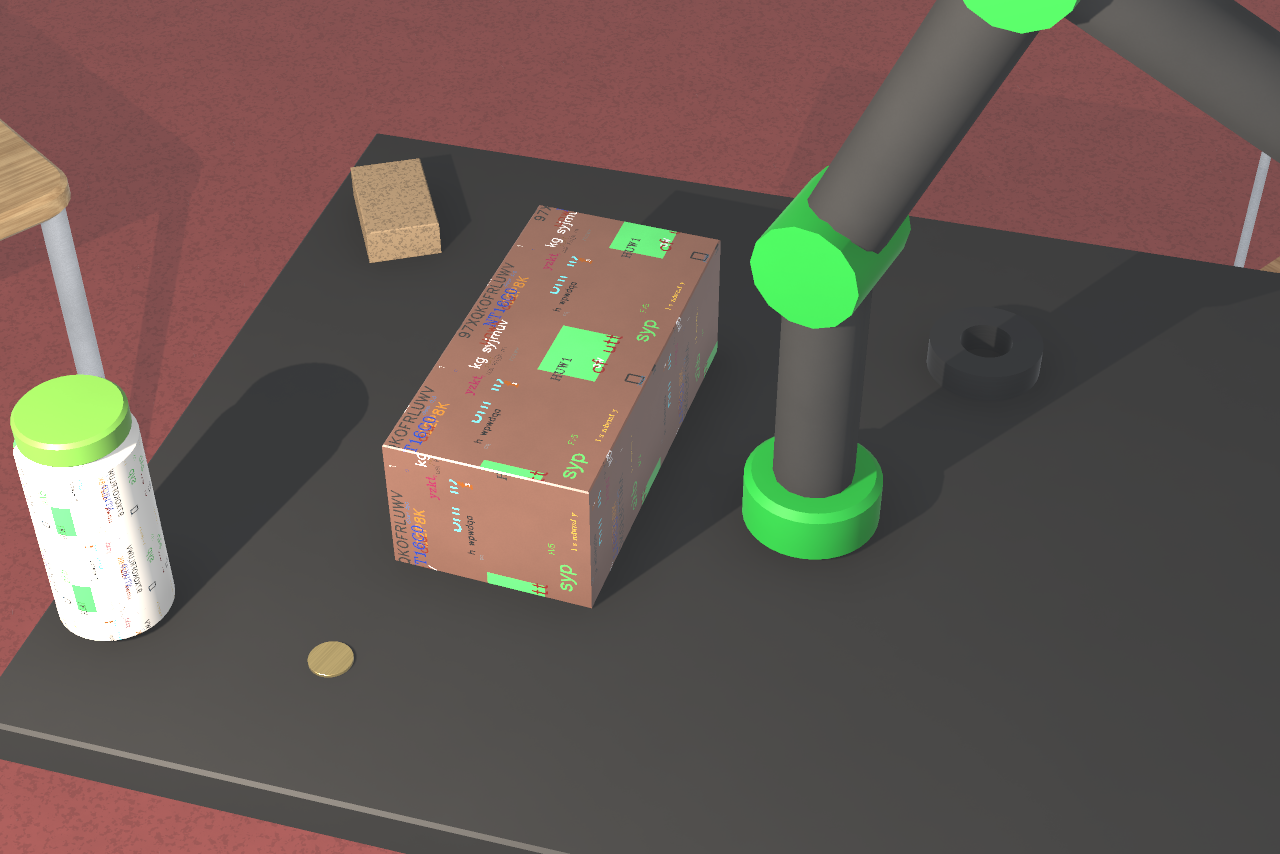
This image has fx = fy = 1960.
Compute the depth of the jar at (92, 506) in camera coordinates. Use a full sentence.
From the viewpoint of this photo, the jar at (92, 506) is 97.0 cm away.

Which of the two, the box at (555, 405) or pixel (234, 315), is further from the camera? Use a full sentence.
Of the box at (555, 405) and pixel (234, 315), the one farther from the camera is pixel (234, 315).

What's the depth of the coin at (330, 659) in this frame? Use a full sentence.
In this image, the depth of the coin at (330, 659) is roughly 102.7 cm.

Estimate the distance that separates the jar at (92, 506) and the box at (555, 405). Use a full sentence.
The vector from the jar at (92, 506) to the box at (555, 405) has a length of 24.5 cm.

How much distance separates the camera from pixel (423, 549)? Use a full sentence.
Measured from the camera, pixel (423, 549) is 107.0 cm away.

